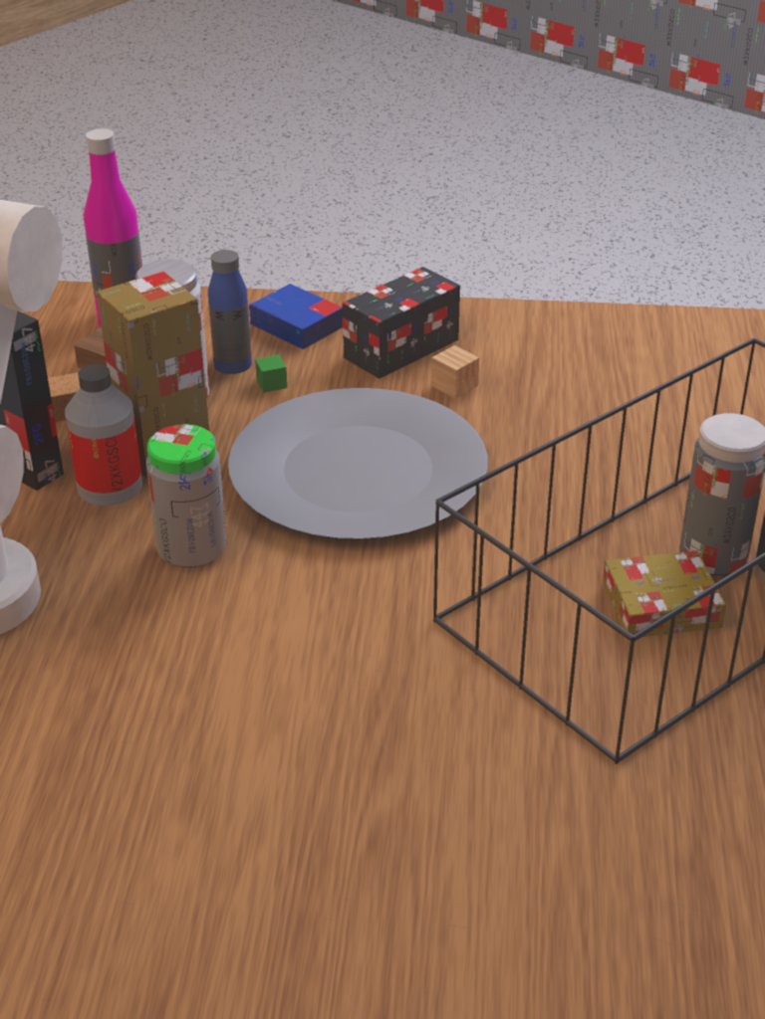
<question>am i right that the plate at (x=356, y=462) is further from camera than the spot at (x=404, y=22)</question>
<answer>No</answer>
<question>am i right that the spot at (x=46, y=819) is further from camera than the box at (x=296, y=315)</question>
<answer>No</answer>
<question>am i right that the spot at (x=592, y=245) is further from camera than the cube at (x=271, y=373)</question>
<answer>Yes</answer>
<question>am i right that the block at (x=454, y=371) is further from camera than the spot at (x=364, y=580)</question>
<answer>Yes</answer>
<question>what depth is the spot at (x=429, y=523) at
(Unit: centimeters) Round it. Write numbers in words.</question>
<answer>One hundred forty-one centimetres</answer>
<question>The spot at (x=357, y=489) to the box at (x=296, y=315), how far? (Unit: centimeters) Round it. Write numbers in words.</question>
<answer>Thirty-one centimetres</answer>
